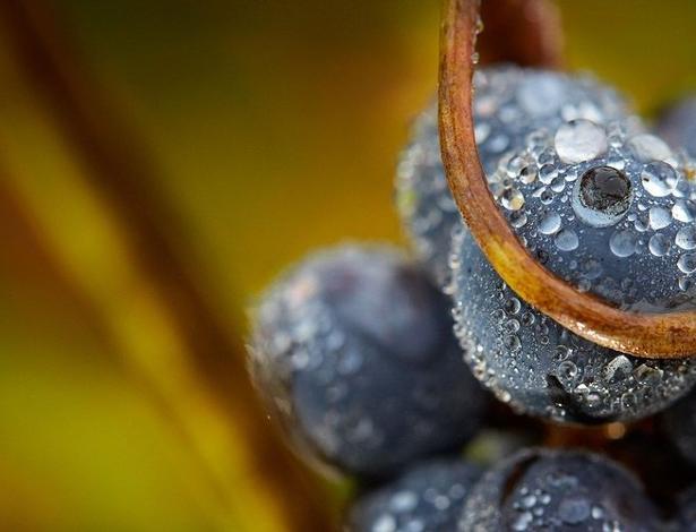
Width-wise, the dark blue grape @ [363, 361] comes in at 1.5 centimetres.
